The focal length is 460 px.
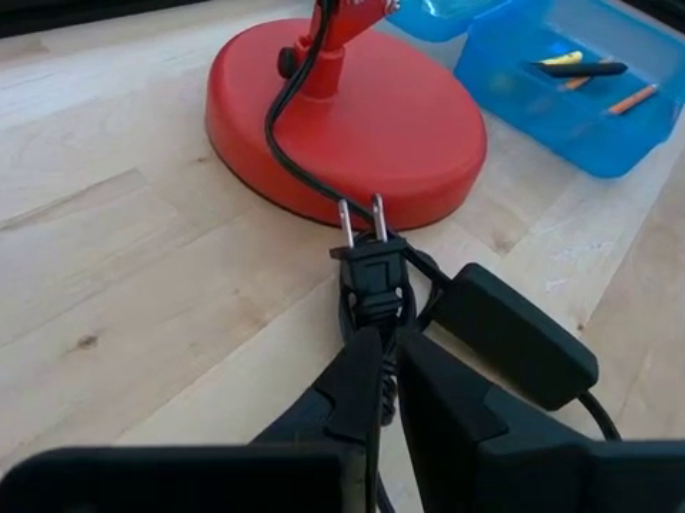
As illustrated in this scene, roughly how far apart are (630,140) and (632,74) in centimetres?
18.7

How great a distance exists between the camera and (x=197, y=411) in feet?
0.470

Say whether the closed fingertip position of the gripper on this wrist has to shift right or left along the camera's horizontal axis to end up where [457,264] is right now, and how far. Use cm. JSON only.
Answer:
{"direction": "right", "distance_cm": 4.3}

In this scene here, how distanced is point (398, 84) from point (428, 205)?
77 mm

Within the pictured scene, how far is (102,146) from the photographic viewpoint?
0.662ft

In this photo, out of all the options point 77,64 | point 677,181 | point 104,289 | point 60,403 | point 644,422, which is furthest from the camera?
point 677,181

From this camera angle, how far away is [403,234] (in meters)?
0.215

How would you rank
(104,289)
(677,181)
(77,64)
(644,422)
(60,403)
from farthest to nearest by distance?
(677,181) → (77,64) → (644,422) → (104,289) → (60,403)

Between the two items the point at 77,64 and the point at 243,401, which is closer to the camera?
the point at 243,401

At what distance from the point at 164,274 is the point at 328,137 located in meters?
0.091

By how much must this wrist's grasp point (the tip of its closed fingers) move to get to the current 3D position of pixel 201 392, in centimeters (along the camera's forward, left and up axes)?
(3.8, 5.5, -2.4)

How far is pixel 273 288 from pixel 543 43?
1.191ft

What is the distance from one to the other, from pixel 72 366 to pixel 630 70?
0.467 meters

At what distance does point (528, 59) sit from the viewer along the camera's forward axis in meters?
0.377

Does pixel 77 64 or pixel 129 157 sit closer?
pixel 129 157

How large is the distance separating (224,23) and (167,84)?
0.082m

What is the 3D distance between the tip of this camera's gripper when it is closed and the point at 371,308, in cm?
5.6

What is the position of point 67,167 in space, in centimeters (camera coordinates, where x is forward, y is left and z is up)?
(19.0, 11.4, 3.7)

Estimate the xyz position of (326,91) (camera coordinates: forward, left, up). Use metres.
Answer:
(0.215, 0.008, 0.076)

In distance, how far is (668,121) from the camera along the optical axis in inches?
11.41

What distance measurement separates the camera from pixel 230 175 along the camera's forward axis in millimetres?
210

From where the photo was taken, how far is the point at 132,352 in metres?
0.150

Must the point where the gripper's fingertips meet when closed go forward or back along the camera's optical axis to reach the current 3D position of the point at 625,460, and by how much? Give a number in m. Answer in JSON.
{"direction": "back", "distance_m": 0.075}

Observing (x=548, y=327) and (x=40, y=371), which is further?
(x=548, y=327)

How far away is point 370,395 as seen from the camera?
71mm

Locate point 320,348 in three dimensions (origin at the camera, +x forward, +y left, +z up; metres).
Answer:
(0.168, 0.008, -0.034)

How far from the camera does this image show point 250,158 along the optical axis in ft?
0.651
